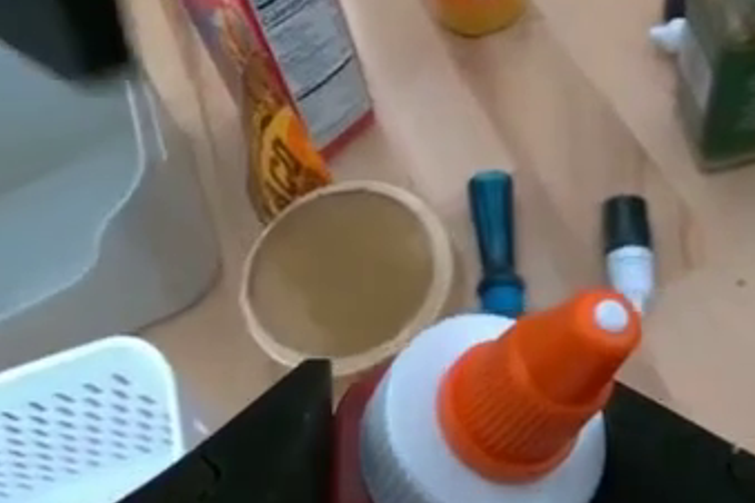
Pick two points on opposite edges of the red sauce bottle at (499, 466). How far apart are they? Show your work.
True size ≈ 3.2 cm
Endpoints: (335, 450), (601, 477)
Apparent size = sqrt((601 - 335)^2 + (477 - 450)^2) = 267 px
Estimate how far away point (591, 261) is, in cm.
29.6
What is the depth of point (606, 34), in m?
0.351
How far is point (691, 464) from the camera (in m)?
0.071
